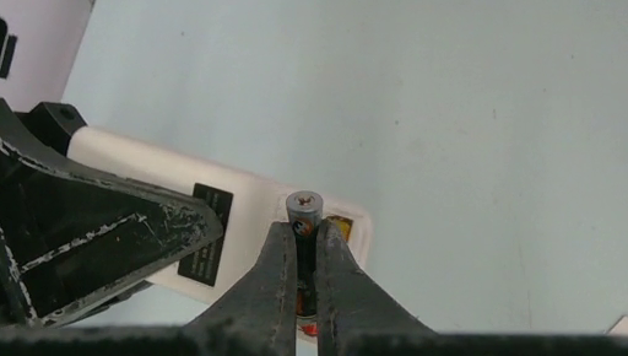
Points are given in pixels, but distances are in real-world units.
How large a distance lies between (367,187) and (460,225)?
10.9cm

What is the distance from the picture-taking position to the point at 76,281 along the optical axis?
0.675 feet

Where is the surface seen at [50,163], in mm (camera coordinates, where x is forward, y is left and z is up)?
(204, 102, 6)

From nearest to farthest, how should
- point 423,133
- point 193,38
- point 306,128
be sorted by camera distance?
1. point 423,133
2. point 306,128
3. point 193,38

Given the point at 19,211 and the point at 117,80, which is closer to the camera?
the point at 19,211

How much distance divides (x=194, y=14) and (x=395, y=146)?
0.385 meters

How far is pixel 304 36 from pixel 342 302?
633mm

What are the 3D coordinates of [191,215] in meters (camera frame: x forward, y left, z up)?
(0.193, 0.044, -0.014)

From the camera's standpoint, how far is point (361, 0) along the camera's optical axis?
677 millimetres

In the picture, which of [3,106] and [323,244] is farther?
[3,106]

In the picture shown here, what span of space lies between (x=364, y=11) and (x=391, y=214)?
273 millimetres

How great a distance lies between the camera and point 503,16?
23.60 inches

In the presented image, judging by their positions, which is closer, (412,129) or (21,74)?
(412,129)

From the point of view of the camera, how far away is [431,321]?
0.511 m

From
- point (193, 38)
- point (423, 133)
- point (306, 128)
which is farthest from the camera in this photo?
point (193, 38)

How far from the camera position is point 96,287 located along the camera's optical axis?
0.669 feet

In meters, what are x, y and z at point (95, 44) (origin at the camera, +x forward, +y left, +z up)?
(0.825, 0.345, 0.210)

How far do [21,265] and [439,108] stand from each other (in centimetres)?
47.3

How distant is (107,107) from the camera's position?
766mm

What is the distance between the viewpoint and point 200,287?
201 mm

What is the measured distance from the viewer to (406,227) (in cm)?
55.1

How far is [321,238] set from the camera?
0.128m

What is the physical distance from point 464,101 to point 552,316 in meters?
0.238
